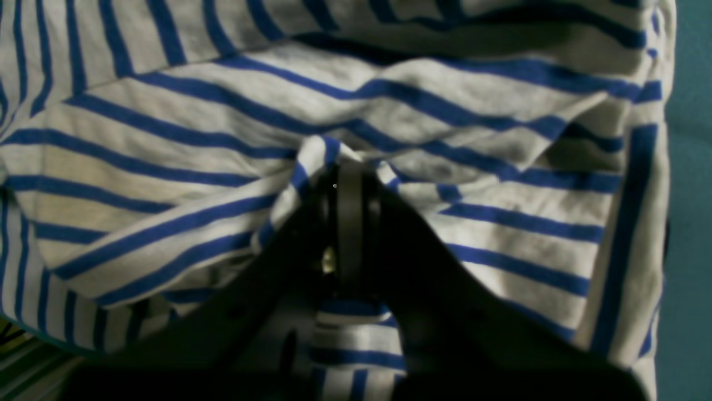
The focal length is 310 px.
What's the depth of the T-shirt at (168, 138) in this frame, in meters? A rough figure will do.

0.12 meters

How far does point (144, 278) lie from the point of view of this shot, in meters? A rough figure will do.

0.11 meters

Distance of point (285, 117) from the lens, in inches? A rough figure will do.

4 inches

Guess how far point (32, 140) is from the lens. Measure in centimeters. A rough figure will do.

12 centimeters

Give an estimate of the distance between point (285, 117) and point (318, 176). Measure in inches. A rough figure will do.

1 inch

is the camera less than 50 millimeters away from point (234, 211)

no

